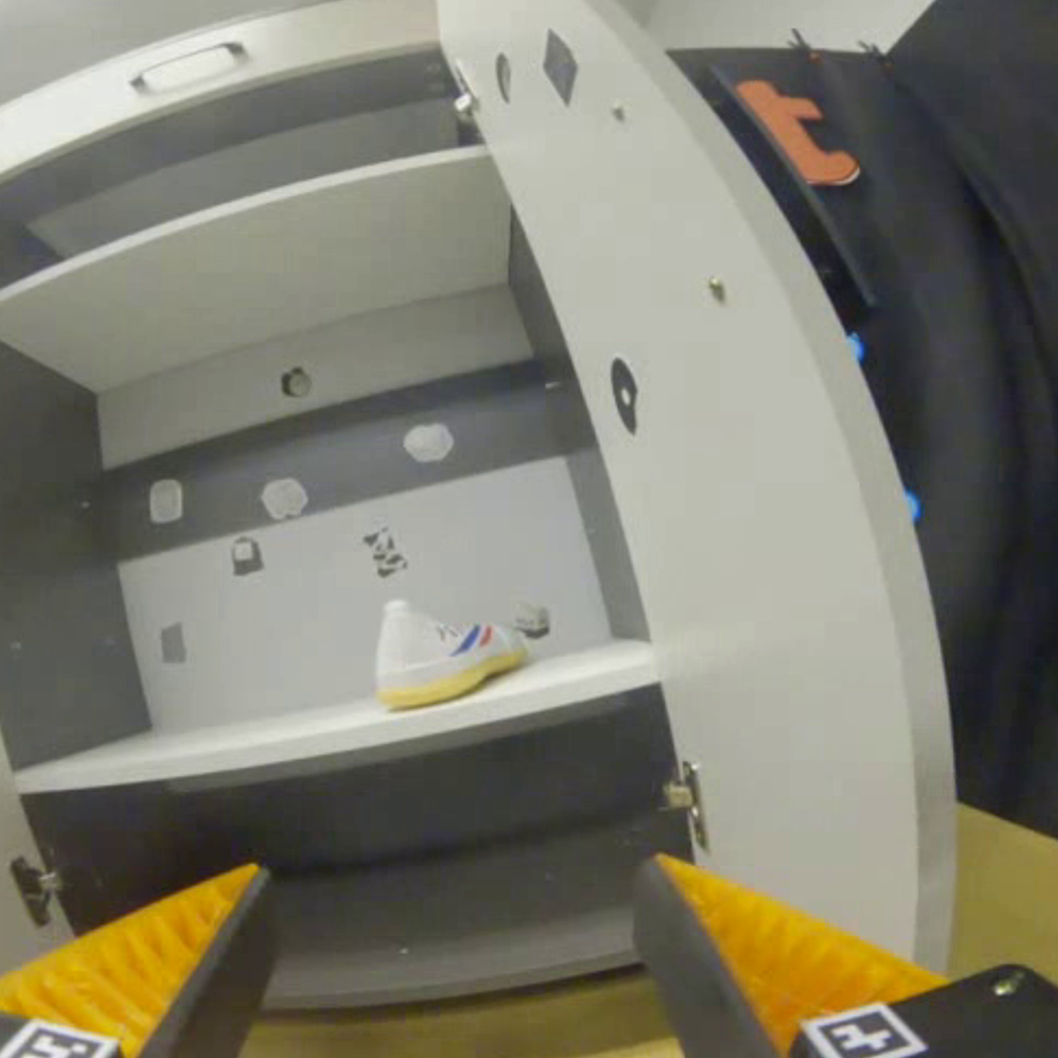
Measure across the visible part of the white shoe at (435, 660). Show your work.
True span ≈ 8.1 cm
Opposite edges: (379, 651), (497, 671)
Span in pixels = √((497 - 379)² + (671 - 651)²) = 120 px
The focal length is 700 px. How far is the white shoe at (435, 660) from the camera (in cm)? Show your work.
Depth = focal length × true span / span in pixels = 700 × 8.1 / 120 = 47.2 cm
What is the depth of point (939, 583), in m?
0.72
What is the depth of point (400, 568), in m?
0.71
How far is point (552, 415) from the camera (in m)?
0.70
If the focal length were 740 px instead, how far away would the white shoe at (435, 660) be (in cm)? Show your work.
Depth = focal length × true span / span in pixels = 740 × 8.1 / 120 = 50.0 cm
